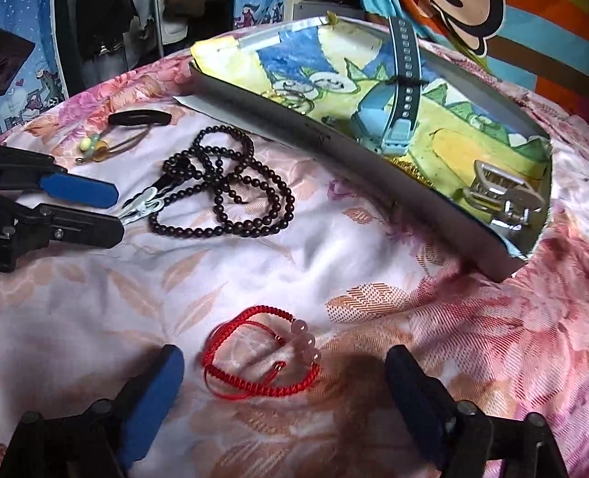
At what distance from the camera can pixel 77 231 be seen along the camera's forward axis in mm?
113

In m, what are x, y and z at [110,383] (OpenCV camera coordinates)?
(-0.074, 0.056, 0.085)

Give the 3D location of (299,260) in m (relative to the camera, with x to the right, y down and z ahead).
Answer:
(0.003, 0.012, 0.160)

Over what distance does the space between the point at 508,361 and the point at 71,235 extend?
221mm

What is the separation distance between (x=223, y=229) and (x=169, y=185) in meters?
0.055

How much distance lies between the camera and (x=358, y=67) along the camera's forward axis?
0.967ft

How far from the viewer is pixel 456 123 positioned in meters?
0.247

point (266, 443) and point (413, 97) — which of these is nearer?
point (266, 443)

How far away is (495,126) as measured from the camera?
246mm

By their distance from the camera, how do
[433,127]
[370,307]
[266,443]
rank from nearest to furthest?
[266,443] → [370,307] → [433,127]

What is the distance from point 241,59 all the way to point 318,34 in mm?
148

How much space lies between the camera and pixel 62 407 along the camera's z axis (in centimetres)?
6.6

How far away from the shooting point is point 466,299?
130 millimetres

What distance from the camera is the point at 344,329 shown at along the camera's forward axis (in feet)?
0.441

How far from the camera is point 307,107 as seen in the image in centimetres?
24.4

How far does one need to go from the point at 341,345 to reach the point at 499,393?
7.9 cm

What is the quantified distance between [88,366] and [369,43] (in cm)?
45.5

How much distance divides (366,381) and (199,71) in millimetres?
287

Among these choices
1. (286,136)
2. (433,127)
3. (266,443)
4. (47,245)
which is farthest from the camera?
(433,127)

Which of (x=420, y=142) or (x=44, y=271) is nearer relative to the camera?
(x=44, y=271)

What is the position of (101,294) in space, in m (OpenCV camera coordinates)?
(-0.088, 0.023, 0.105)

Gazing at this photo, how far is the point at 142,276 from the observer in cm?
12.0
